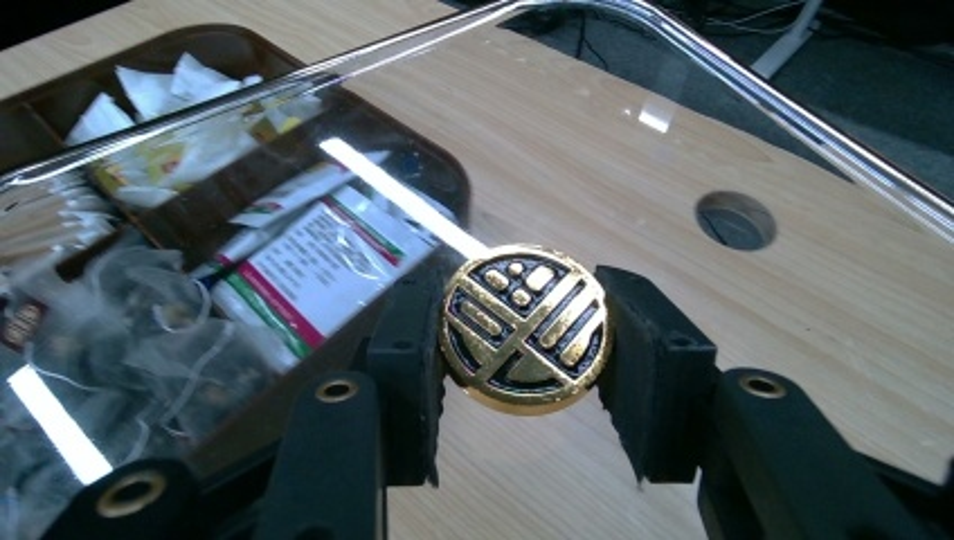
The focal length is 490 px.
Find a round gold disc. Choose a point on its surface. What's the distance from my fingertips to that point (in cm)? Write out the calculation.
Where the fingertips would meet: pixel (514, 298), depth ≈ 11.2 cm
Round gold disc: pixel (525, 322), depth ≈ 8.5 cm
Ahead = object depth − fingertip depth = 8.5 − 11.2 = -2.7 cm
Right of the fingertips ≈ 0.0 cm
Down from the fingertips ≈ 0.3 cm
Total distance = √(ahead² + right² + down²) = √((-2.7)² + 0.0² + 0.3²) = 2.7 cm
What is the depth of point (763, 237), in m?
0.299
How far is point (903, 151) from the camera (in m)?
1.313
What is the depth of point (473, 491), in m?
0.214
